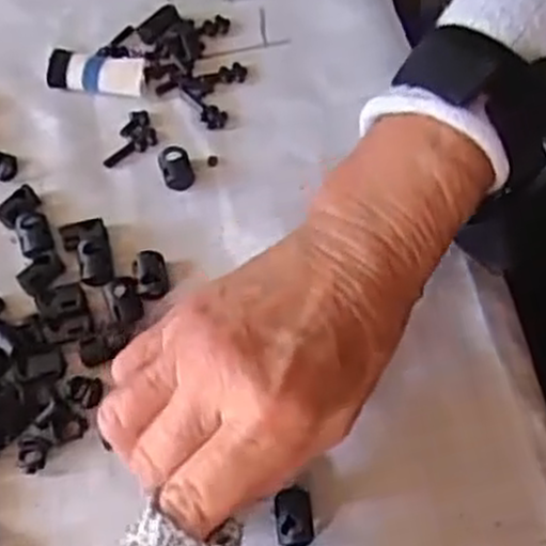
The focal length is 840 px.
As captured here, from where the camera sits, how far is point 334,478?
32.3 centimetres

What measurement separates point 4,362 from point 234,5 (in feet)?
0.699

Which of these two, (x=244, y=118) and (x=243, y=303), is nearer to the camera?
(x=243, y=303)

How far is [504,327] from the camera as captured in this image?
0.352 m

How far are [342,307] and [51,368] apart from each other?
0.136m

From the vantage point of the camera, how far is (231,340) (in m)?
0.273

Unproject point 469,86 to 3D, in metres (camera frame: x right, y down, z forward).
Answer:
(0.069, -0.065, 0.290)

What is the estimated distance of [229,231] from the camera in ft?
1.224

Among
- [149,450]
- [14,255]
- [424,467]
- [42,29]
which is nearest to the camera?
[149,450]

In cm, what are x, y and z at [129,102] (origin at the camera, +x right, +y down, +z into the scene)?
(-6.9, -8.2, 40.7)

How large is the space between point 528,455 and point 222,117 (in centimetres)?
20.5

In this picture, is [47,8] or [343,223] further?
[47,8]

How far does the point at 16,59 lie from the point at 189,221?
135 millimetres

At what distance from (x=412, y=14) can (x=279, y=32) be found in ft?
1.040

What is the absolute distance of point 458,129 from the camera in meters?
0.294

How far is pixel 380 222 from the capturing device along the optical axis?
0.960ft

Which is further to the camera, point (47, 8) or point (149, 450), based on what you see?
point (47, 8)

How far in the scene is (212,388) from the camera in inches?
10.65

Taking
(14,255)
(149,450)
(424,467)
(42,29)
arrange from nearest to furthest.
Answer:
(149,450), (424,467), (14,255), (42,29)

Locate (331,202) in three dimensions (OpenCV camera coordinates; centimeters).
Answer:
(2.1, -2.6, 30.5)

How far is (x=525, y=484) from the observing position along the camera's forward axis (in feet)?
1.050

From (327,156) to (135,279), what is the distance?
10.4 centimetres

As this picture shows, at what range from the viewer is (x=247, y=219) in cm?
37.4
